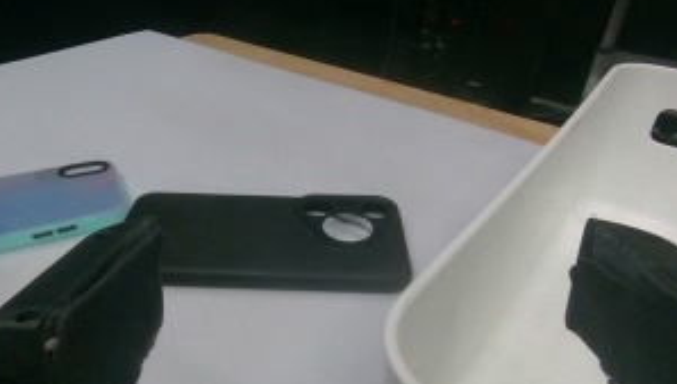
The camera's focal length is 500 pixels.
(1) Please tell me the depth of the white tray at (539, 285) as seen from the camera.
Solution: 26.0 centimetres.
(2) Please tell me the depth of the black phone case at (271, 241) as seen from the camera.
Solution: 27.0 centimetres.
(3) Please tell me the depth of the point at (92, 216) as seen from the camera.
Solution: 28.5 centimetres.
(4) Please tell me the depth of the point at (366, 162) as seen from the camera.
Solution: 37.5 centimetres.
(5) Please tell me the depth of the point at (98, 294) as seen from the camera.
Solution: 6.9 centimetres.
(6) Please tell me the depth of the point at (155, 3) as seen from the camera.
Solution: 135.8 centimetres.
